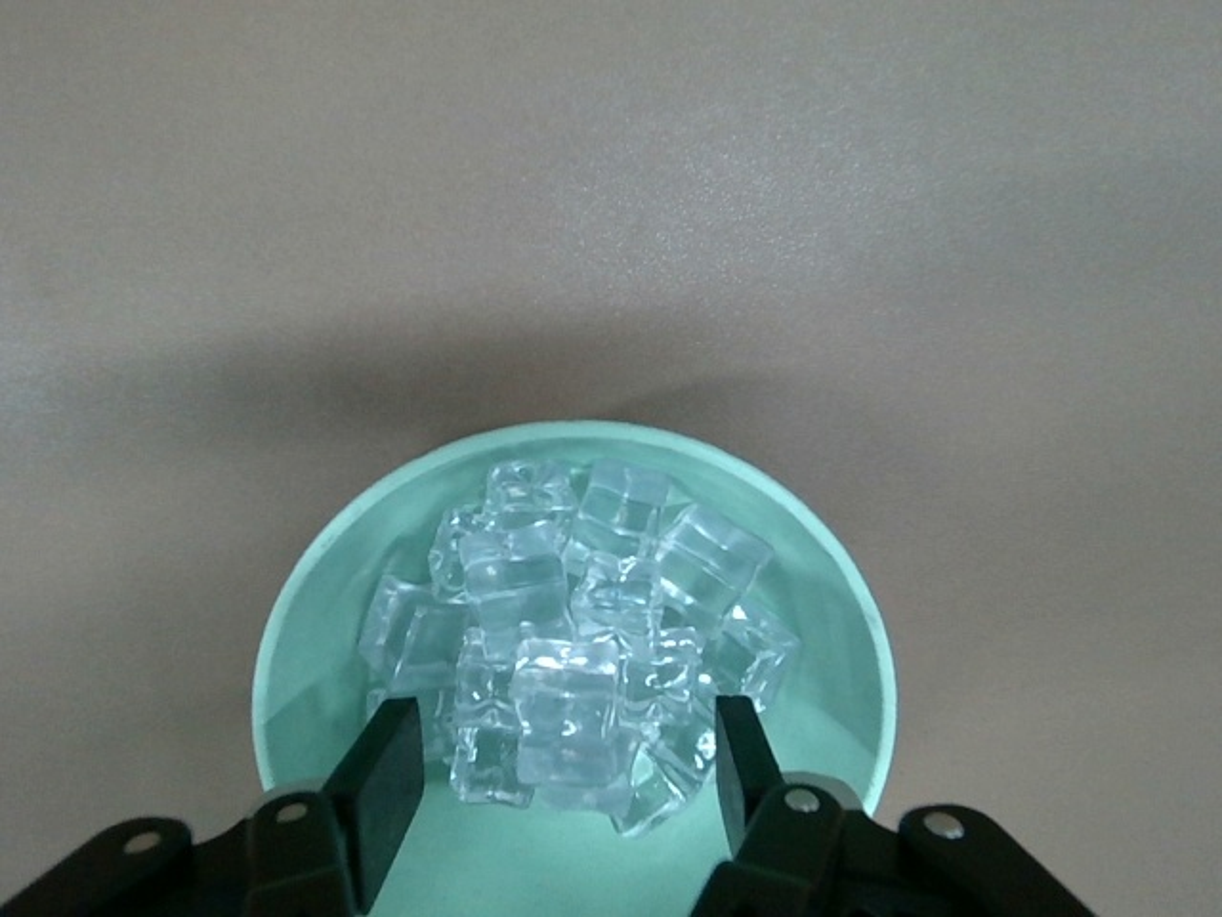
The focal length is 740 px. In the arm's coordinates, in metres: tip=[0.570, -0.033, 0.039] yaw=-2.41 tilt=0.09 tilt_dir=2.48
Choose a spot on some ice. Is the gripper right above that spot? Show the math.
Ice: at (581, 610)
Spot straight below the gripper: (569, 689)
Offset right in the picture ≈ 0.003 m
Offset up in the picture ≈ 0.020 m
Picture right, in the arm's axes = (cos(yaw), sin(yaw)) = (cos(-2.41), sin(-2.41)) = (-0.744, -0.668)
Picture up, in the arm's axes = (-sin(yaw), cos(yaw)) = (0.668, -0.744)
Move = offset right × picture right + offset up × picture up = 0.003 × (-0.744, -0.668) + 0.020 × (0.668, -0.744) = (0.011, -0.017) m
Goal = tip + move = (0.570, -0.033) + (0.011, -0.017) = (0.581, -0.050) m
Length of the move = √(0.011² + (-0.017)²) = 0.02025 m
Lined up (within 0.02 m)? 0.02025 ≥ 0.02, so no
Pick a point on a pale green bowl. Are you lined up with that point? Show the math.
Pale green bowl: at (308, 629)
Spot straight below the gripper: (569, 689)
Offset right in the picture ≈ -0.054 m
Offset up in the picture ≈ 0.025 m
Picture right, in the arm's axes = (cos(yaw), sin(yaw)) = (cos(-2.41), sin(-2.41)) = (-0.744, -0.668)
Picture up, in the arm's axes = (-sin(yaw), cos(yaw)) = (0.668, -0.744)
Move = offset right × picture right + offset up × picture up = -0.054 × (-0.744, -0.668) + 0.025 × (0.668, -0.744) = (0.057, 0.017) m
Goal = tip + move = (0.570, -0.033) + (0.057, 0.017) = (0.627, -0.016) m
Length of the move = √(0.057² + 0.017²) = 0.059 m
Lined up (within 0.02 m)? 0.059 ≥ 0.02, so no
